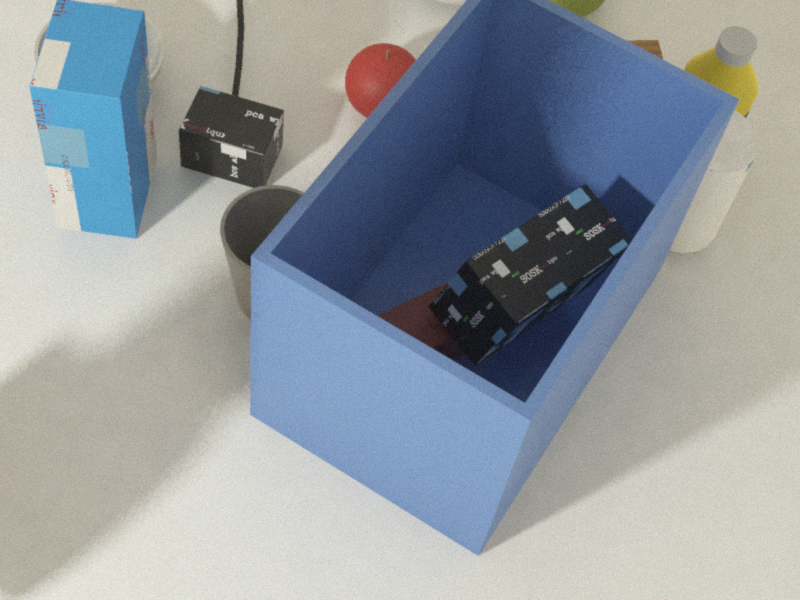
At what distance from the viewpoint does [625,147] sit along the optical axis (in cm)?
107.2

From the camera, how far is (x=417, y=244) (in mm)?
1158

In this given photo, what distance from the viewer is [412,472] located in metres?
0.983

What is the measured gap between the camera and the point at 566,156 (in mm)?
1118

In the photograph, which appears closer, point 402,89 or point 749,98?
point 402,89

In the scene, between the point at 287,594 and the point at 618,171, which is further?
the point at 618,171

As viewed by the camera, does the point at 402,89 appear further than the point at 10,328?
No

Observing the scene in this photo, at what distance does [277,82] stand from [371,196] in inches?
10.17

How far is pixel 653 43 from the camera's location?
4.103ft

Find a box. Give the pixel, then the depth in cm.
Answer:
(231, 137), 113.8 cm

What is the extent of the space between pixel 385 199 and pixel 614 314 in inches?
7.67

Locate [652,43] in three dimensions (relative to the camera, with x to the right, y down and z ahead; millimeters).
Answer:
(222, -225, 1250)

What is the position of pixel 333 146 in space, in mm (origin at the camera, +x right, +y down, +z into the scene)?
(-56, -130, 1205)

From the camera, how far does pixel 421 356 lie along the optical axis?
855 mm

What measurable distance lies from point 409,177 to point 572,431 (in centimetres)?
23.0

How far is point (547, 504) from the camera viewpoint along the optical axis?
1052 millimetres

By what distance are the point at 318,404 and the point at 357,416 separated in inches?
1.38

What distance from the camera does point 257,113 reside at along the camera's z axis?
115.3cm
